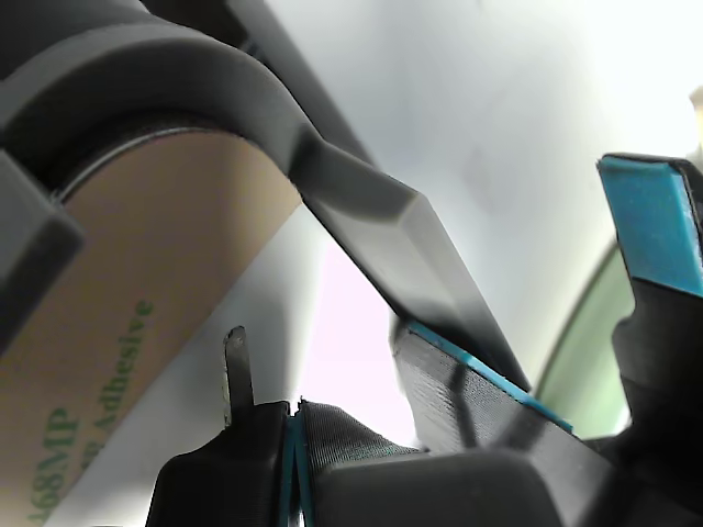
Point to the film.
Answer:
(144,363)

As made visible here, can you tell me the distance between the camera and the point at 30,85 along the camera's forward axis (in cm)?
8.1

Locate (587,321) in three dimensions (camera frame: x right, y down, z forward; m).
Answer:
(0.164, 0.029, 0.537)

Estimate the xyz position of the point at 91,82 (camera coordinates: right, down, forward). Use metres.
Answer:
(-0.034, -0.025, 0.085)

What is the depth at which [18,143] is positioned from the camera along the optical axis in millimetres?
81

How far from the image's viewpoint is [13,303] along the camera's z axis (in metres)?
0.066

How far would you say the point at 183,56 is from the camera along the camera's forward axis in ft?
0.306

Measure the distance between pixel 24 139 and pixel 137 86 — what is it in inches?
0.67

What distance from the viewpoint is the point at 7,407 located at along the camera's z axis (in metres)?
0.088

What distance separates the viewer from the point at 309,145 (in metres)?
0.117

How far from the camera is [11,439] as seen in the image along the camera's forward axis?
9.1cm

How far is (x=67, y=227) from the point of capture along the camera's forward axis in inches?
2.67
